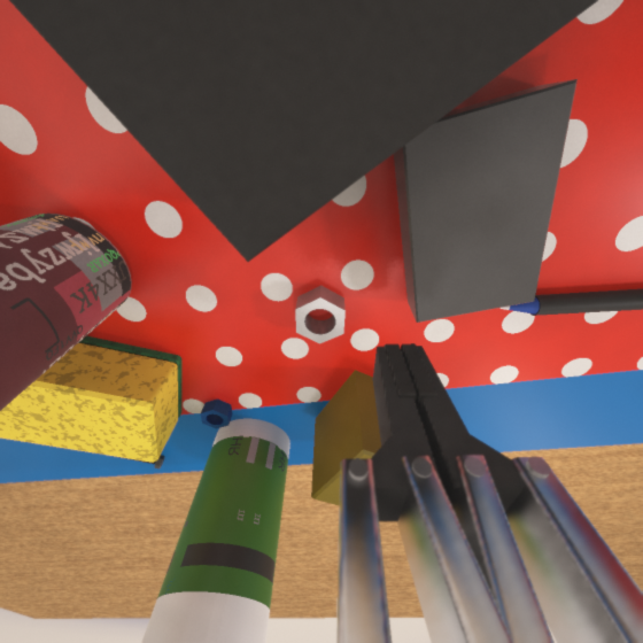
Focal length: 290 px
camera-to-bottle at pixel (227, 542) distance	158mm
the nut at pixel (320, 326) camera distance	162mm
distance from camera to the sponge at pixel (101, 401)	152mm
